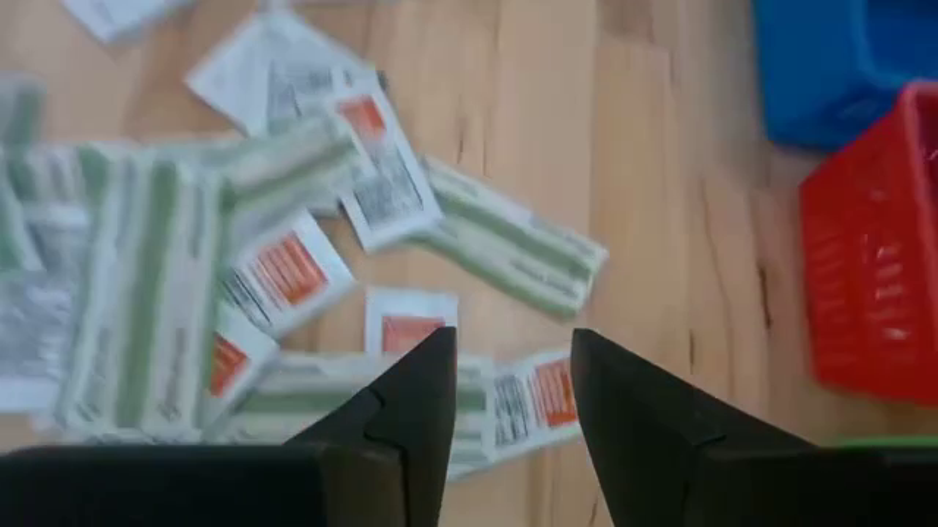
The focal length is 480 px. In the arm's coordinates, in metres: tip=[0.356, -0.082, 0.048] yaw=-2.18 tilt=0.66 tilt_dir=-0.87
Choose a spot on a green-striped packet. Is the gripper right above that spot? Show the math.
Green-striped packet: at (522, 253)
Where the gripper would land: (464, 364)
Error right in the picture ≈ 0.022 m
Error up in the picture ≈ 0.042 m
Picture right, in the arm's axes = (cos(yaw), sin(yaw)) = (cos(-2.18), sin(-2.18)) = (-0.572, -0.820)
Picture up, in the arm's axes = (-sin(yaw), cos(yaw)) = (0.820, -0.572)
Move = error right * picture right + error up * picture up = 0.022 * (-0.572, -0.820) + 0.042 * (0.820, -0.572) = (0.022, -0.042) m
New position = tip + move = (0.356, -0.082) + (0.022, -0.042) = (0.378, -0.124) m
Distance to move = sqrt(0.022^2 + (-0.042)^2) = 0.047 m
Lined up (within 0.02 m)? 0.047 >= 0.02, so no
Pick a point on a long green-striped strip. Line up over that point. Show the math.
Long green-striped strip: at (164, 199)
Where the gripper would land: (464, 364)
Error right in the picture ≈ -0.105 m
Error up in the picture ≈ 0.052 m
Picture right, in the arm's axes = (cos(yaw), sin(yaw)) = (cos(-2.18), sin(-2.18)) = (-0.572, -0.820)
Picture up, in the arm's axes = (-sin(yaw), cos(yaw)) = (0.820, -0.572)
Move = error right * picture right + error up * picture up = -0.105 * (-0.572, -0.820) + 0.052 * (0.820, -0.572) = (0.103, 0.056) m
New position = tip + move = (0.356, -0.082) + (0.103, 0.056) = (0.459, -0.026) m
Distance to move = sqrt(0.103^2 + 0.056^2) = 0.117 m
Lined up before the move (within 0.02 m)? 0.117 >= 0.02, so no
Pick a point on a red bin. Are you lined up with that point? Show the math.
Red bin: at (871, 189)
Where the gripper would land: (464, 364)
Error right in the picture ≈ 0.142 m
Error up in the picture ≈ 0.062 m
Picture right, in the arm's axes = (cos(yaw), sin(yaw)) = (cos(-2.18), sin(-2.18)) = (-0.572, -0.820)
Picture up, in the arm's axes = (-sin(yaw), cos(yaw)) = (0.820, -0.572)
Move = error right * picture right + error up * picture up = 0.142 * (-0.572, -0.820) + 0.062 * (0.820, -0.572) = (-0.030, -0.152) m
New position = tip + move = (0.356, -0.082) + (-0.030, -0.152) = (0.326, -0.234) m
Distance to move = sqrt((-0.030)^2 + (-0.152)^2) = 0.155 m
Lined up (within 0.02 m)? 0.155 >= 0.02, so no
